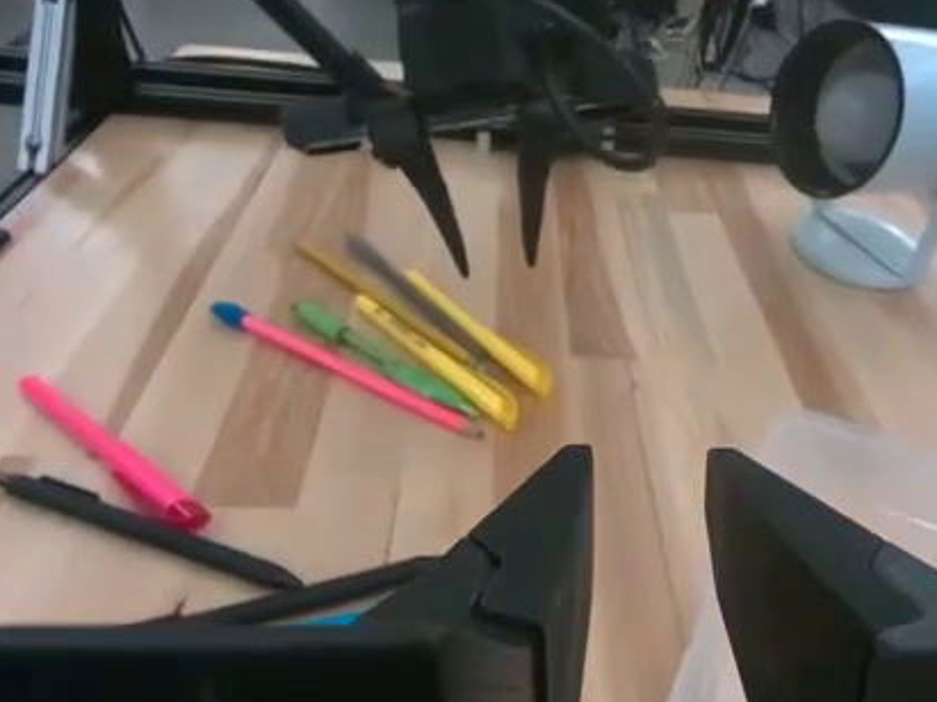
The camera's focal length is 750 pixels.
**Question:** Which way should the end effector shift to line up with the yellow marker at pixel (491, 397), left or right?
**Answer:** left

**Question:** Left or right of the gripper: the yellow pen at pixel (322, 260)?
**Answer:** left

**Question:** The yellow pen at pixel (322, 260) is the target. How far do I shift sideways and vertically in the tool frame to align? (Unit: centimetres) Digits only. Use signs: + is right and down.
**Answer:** [-17.9, 6.1]

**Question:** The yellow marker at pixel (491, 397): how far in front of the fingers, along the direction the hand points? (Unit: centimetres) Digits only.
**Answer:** 25.7

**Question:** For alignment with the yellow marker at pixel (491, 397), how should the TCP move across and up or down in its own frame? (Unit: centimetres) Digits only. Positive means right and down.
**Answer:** [-5.8, 10.5]

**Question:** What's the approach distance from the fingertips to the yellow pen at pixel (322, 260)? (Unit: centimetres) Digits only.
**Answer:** 37.2

